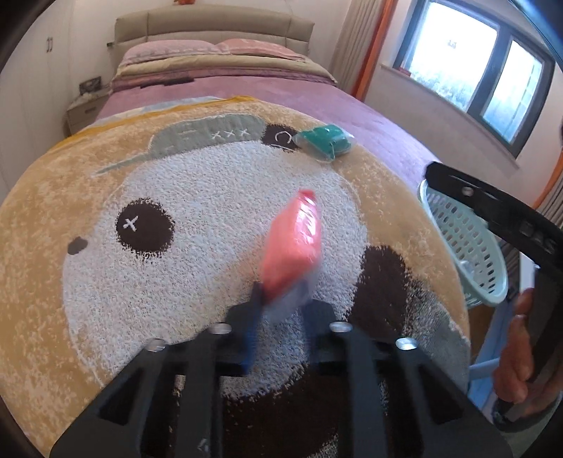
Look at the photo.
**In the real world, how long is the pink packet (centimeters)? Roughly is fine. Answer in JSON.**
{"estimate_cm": 8}

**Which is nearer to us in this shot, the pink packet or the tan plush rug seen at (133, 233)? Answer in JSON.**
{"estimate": "pink packet"}

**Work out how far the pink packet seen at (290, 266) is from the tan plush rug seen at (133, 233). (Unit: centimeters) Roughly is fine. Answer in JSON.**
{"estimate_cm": 12}

